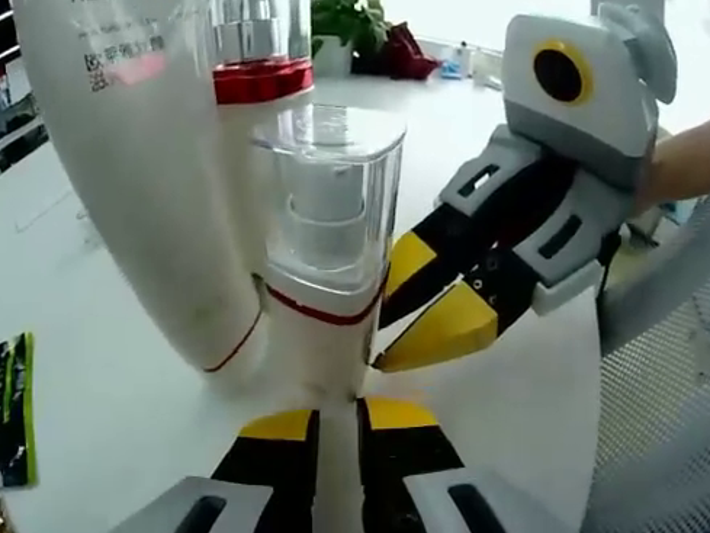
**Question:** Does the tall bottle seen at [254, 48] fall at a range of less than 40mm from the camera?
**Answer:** Nope.

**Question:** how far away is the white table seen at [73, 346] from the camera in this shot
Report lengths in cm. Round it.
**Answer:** 13cm.

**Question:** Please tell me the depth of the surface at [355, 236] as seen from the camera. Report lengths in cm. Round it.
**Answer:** 7cm.

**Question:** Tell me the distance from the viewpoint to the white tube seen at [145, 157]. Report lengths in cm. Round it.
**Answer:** 5cm.

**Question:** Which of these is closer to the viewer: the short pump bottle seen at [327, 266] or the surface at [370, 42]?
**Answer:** The short pump bottle seen at [327, 266].

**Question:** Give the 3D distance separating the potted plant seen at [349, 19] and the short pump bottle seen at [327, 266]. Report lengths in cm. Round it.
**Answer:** 88cm.

